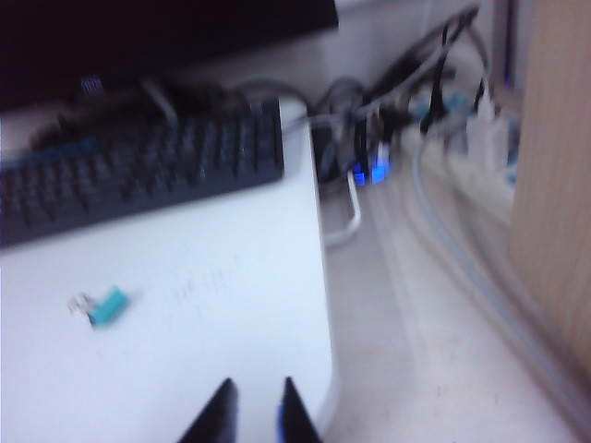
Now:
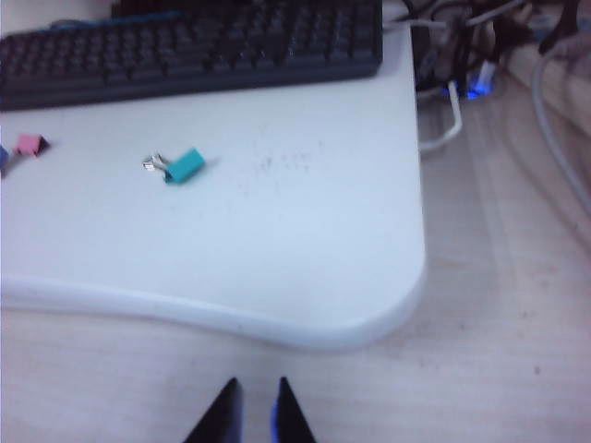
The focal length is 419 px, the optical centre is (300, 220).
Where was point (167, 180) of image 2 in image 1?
[92, 322]
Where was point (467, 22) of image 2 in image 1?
[358, 111]
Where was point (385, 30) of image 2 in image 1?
[286, 132]
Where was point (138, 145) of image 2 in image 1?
[63, 285]
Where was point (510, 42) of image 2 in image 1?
[397, 124]
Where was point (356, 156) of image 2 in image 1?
[269, 267]
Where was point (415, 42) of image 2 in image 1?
[315, 140]
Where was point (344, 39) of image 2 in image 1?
[249, 151]
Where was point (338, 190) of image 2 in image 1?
[255, 306]
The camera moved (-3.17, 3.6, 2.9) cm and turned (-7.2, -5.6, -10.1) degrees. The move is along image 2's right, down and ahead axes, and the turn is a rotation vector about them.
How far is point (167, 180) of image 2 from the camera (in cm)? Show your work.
In image 1: (92, 322)
Lens distortion: small
Without the rotation = (92, 322) rotated by (7.2, 5.6, 10.1) degrees = (135, 233)
Shift in y = 233 - 180 = 53 px
Pixels from centre = 233 - 220 = 13 px
Depth = (focal length * move down - pixels from centre * move ahead) / shift = (419 * 3.6 - 13 * 2.9) / 53 = (1508.4 - 37.7) / 53 = 1470.7 / 53 = 27.7 cm
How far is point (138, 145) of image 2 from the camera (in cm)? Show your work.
In image 1: (63, 285)
Lens distortion: small
Without the rotation = (63, 285) rotated by (7.2, 5.6, 10.1) degrees = (113, 194)
Shift in y = 194 - 145 = 49 px
Pixels from centre = 194 - 220 = -26 px
Depth = (focal length * move down - pixels from centre * move ahead) / shift = (419 * 3.6 - (-26) * 2.9) / 49 = (1508.4 - (-75.4)) / 49 = 1583.8 / 49 = 32.3 cm
